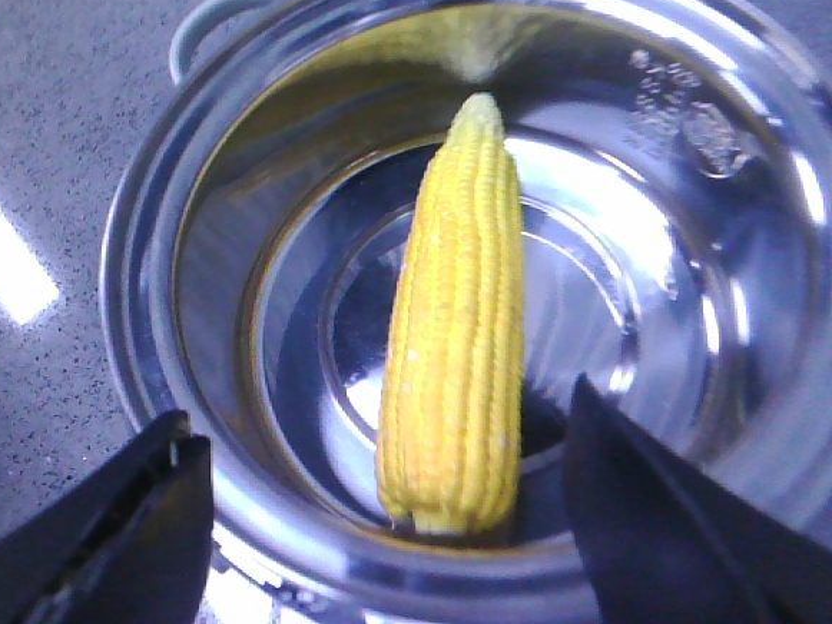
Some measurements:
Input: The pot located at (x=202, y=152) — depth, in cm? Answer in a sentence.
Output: The pot located at (x=202, y=152) is at a depth of 25.8 centimetres.
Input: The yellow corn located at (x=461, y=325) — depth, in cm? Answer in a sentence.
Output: The yellow corn located at (x=461, y=325) is at a depth of 23.4 centimetres.
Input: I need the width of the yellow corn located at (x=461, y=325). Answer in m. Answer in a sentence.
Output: Edge to edge, the yellow corn located at (x=461, y=325) spans 0.046 metres.
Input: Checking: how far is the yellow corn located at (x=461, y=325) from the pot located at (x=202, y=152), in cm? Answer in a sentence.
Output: Measured point to point, the yellow corn located at (x=461, y=325) and the pot located at (x=202, y=152) are 11.3 centimetres apart.
